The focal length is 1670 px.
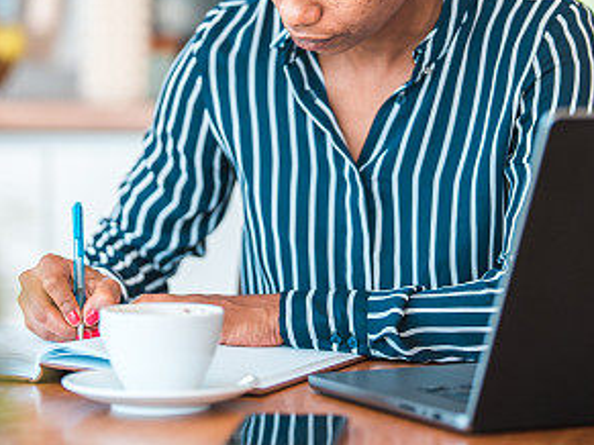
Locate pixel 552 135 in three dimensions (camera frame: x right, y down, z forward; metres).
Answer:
(0.15, -0.05, 0.99)

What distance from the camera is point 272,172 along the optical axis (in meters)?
1.82

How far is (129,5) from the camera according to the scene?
3327 mm

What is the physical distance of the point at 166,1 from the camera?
14.3ft

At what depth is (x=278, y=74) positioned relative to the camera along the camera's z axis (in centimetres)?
182

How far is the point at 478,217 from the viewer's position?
176 centimetres

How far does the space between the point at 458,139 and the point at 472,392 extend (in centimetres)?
71

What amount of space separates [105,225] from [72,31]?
258 cm

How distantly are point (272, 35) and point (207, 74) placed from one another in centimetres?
8

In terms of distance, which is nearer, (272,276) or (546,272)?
(546,272)

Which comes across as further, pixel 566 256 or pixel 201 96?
pixel 201 96

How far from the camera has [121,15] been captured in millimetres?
3317

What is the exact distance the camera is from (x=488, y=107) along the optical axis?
178 centimetres

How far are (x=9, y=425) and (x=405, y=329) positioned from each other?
807mm

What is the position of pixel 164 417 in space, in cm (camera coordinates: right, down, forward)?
(-9, 13, 117)

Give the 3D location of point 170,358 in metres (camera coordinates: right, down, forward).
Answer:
(-0.09, 0.09, 1.17)

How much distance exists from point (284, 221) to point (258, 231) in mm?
44

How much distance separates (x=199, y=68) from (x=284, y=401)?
2.25 feet

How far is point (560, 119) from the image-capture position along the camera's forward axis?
0.99 metres

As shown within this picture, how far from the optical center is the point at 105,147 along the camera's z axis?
2.96 m
